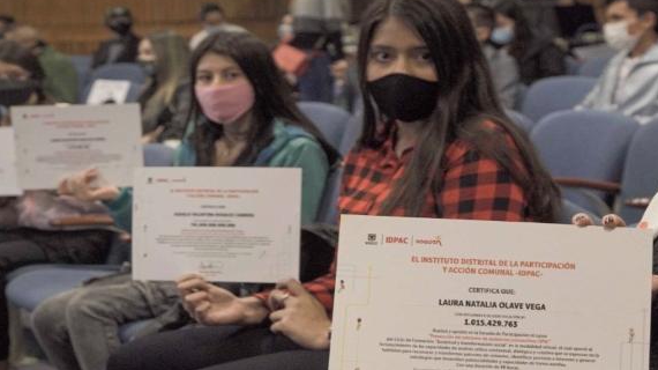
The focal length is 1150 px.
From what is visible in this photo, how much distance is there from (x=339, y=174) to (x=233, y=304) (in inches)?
30.1

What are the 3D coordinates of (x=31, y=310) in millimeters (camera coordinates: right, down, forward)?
(-925, 391, 3612)

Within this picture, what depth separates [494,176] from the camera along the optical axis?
2296 mm

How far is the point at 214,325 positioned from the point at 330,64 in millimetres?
5842

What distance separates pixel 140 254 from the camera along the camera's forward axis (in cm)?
266

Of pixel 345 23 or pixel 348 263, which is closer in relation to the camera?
pixel 348 263

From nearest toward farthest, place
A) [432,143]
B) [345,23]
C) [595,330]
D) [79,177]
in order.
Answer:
[595,330] → [432,143] → [79,177] → [345,23]

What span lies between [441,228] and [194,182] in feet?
3.91

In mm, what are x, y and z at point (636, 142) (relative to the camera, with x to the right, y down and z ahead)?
(1046, -144, 3873)

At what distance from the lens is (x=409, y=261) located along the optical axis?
4.86ft

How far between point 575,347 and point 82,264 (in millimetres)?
2873

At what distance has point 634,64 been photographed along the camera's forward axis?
17.5 ft

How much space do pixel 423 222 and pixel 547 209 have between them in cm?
90

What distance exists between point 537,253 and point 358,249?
0.78 feet

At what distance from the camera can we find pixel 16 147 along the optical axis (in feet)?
12.3

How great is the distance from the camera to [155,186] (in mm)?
2621

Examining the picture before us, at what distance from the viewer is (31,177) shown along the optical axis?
3.78 m

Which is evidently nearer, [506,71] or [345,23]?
[506,71]

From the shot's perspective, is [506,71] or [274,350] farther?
[506,71]

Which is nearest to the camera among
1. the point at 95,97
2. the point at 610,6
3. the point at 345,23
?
the point at 610,6

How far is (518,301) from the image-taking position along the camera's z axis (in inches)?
55.9

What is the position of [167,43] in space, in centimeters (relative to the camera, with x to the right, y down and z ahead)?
(-95, -84, 690)

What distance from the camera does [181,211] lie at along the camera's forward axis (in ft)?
8.53
